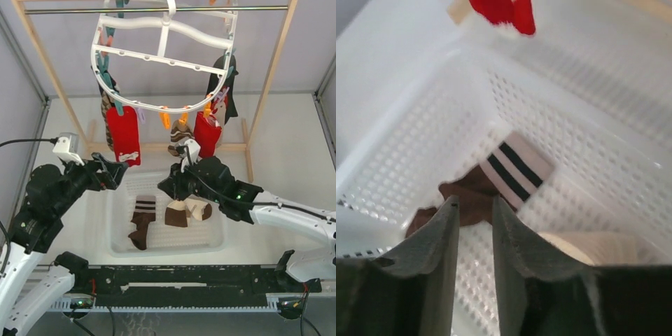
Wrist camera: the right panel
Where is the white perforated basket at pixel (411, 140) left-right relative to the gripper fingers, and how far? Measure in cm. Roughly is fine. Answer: left by 7 centimetres
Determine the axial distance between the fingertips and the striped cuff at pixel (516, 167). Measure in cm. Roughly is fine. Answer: around 13 centimetres
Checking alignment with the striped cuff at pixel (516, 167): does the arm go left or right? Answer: right
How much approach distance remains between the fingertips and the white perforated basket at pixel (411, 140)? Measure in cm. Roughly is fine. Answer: around 14 centimetres
